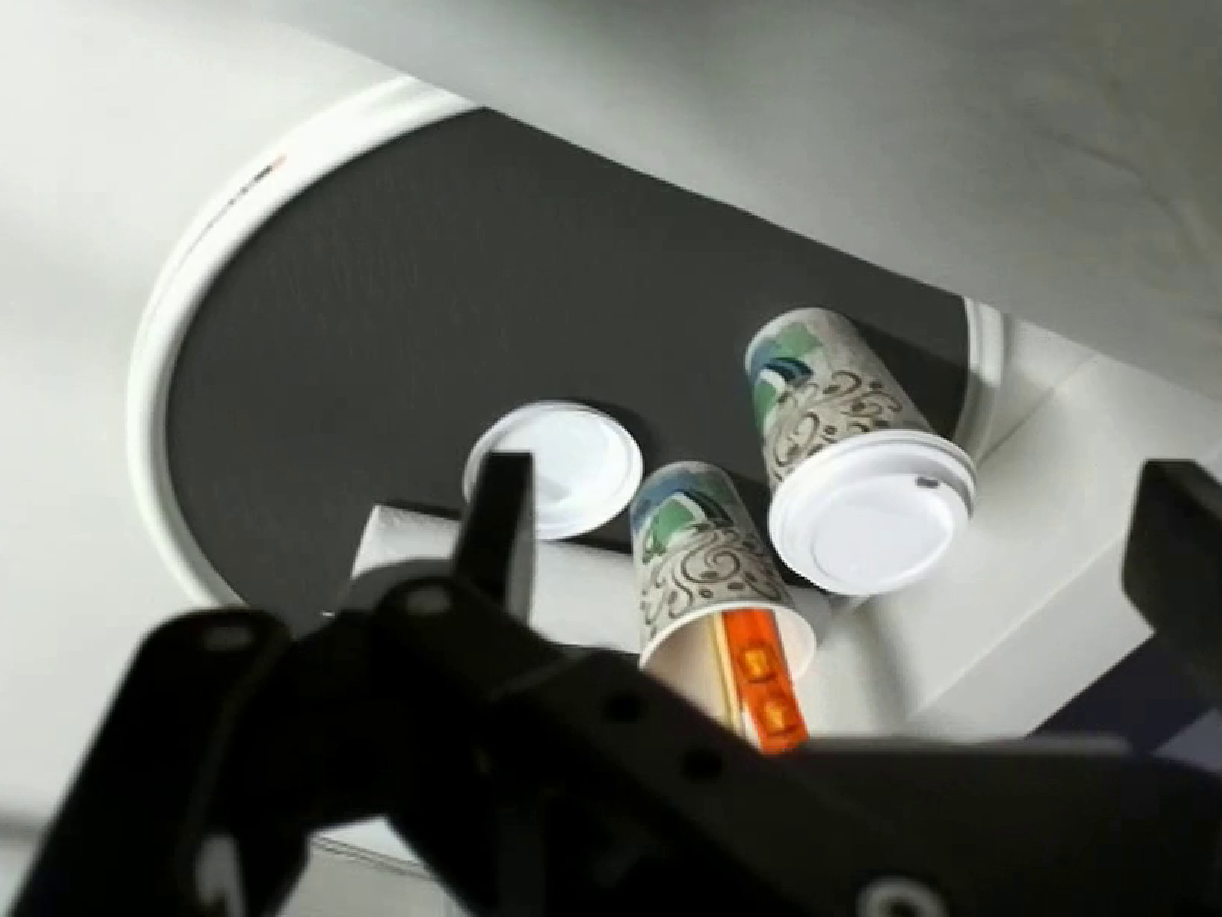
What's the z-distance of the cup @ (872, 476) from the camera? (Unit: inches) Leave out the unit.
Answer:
17.8
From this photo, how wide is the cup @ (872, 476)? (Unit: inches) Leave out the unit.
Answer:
3.2
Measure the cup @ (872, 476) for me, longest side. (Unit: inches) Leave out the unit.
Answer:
5.3
